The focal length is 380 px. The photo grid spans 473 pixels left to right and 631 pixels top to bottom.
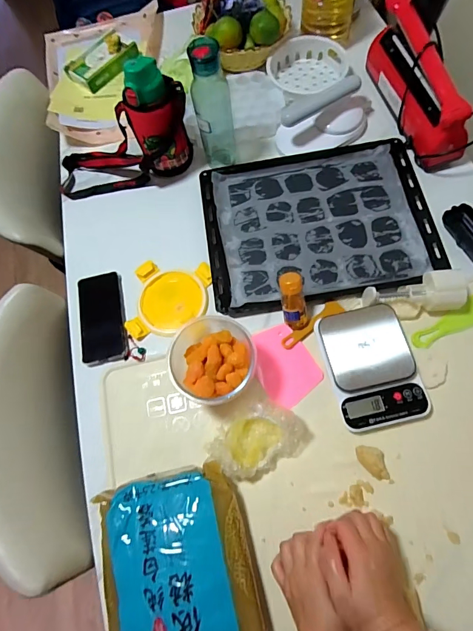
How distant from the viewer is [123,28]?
894mm

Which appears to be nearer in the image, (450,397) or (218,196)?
(450,397)

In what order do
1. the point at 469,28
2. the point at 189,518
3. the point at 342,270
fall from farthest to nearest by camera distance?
the point at 469,28
the point at 342,270
the point at 189,518

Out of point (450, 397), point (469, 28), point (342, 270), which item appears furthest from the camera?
point (469, 28)

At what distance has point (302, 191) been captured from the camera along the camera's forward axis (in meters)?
0.72

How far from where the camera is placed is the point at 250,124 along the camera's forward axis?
770 millimetres

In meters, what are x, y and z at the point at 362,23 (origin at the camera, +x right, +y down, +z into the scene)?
(0.292, -0.675, 0.878)

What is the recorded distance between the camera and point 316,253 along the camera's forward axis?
0.68 m

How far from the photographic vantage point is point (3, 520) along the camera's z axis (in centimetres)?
51.8

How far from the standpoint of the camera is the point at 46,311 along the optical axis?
2.131 feet

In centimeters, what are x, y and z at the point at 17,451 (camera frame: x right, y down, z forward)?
(-33.6, 20.8, 58.3)

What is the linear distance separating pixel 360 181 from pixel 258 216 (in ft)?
0.68

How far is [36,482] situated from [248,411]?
34.3cm

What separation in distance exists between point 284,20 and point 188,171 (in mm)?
370

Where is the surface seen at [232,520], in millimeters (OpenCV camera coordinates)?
(-5, 272, 504)

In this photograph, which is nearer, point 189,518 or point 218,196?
point 189,518

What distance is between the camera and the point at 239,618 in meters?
0.46

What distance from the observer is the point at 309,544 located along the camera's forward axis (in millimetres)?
471

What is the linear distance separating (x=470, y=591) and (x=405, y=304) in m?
0.40

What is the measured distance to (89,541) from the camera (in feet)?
1.79

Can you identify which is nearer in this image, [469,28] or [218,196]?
[218,196]

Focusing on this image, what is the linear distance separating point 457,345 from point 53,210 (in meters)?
0.77

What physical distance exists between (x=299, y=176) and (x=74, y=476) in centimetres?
66.2
